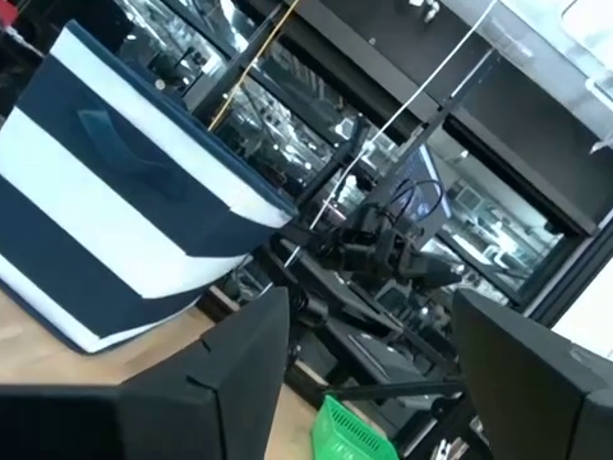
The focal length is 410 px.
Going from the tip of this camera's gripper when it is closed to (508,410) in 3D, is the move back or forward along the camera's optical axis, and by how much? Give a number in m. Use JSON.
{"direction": "back", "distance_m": 0.033}

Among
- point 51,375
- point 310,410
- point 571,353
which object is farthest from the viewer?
point 310,410

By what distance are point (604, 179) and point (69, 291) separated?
3.229 metres

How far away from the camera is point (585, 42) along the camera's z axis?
260.4 centimetres

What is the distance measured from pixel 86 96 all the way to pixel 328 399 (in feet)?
1.587

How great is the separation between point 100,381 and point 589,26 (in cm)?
327.6

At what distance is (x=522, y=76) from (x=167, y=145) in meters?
3.047

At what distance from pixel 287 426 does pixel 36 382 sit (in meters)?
0.289

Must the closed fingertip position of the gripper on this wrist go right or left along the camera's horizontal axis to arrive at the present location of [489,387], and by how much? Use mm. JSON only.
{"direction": "right", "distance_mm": 22}

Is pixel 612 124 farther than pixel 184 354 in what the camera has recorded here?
Yes

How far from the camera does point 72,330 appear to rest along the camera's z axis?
0.399m

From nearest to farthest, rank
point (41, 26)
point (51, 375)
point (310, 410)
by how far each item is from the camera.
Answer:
point (51, 375), point (310, 410), point (41, 26)

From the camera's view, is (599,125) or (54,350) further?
(599,125)

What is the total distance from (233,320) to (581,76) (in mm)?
3359

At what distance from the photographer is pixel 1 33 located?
90.78 inches

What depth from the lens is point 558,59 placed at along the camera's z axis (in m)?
2.679

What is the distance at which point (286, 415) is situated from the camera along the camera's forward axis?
0.532m

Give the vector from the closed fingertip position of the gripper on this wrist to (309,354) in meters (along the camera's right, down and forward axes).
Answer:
(-0.009, 0.209, 0.651)

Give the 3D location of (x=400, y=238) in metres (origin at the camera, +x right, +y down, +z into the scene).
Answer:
(0.154, 0.014, 0.669)

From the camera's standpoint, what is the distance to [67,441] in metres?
0.038

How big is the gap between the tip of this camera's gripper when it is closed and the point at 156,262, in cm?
31.6

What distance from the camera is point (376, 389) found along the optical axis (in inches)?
27.25

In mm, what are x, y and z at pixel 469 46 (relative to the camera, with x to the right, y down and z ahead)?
(1054, -1186, 2618)

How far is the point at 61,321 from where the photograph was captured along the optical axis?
40.0 cm

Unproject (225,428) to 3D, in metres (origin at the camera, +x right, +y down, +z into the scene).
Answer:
(-0.012, 0.030, 0.062)

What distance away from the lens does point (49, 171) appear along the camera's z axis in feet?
1.280
